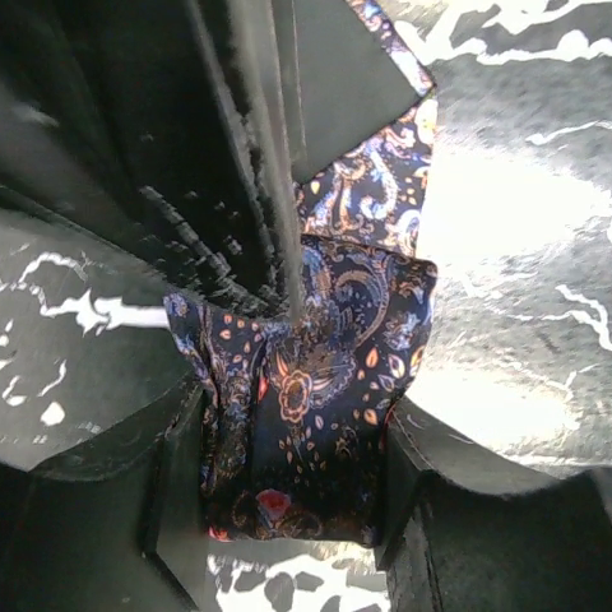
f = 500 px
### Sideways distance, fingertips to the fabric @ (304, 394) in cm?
Right by 0.3 centimetres

